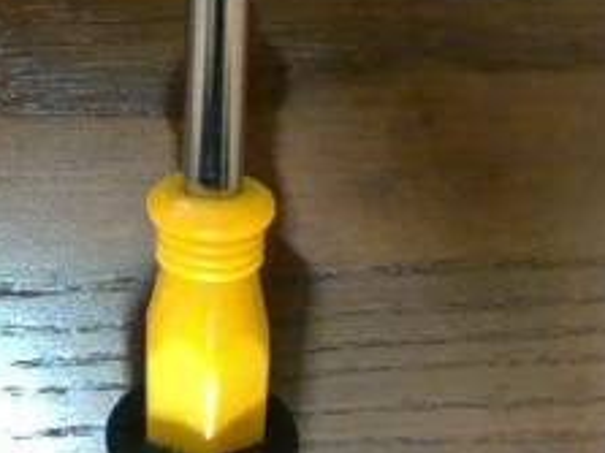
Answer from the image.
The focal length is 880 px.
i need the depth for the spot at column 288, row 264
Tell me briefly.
About 87 mm.

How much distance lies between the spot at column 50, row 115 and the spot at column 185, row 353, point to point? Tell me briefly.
About 24 mm, straight-line.

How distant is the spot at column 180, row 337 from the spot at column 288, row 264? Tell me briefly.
Roughly 16 mm in a straight line.

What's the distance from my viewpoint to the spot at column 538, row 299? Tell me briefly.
About 94 mm.

